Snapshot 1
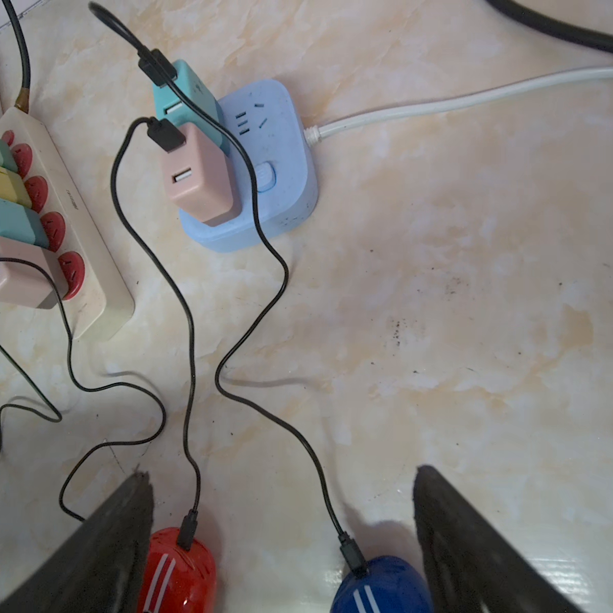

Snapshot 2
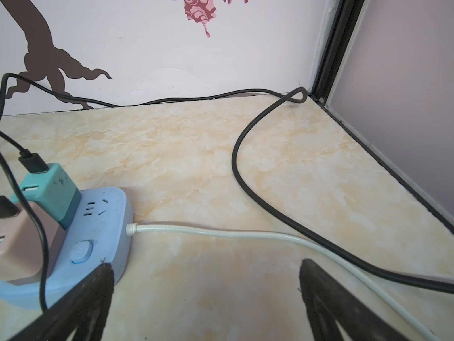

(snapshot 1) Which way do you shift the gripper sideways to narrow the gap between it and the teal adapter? left
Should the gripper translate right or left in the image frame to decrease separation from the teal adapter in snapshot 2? left
